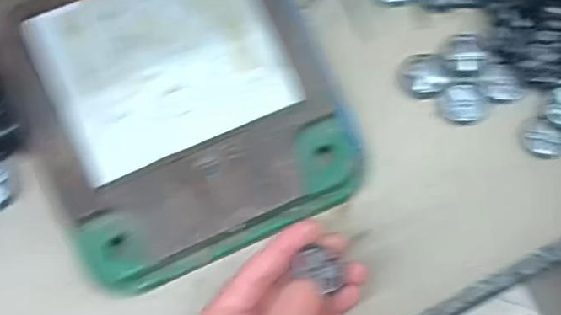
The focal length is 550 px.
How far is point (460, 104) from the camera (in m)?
0.342
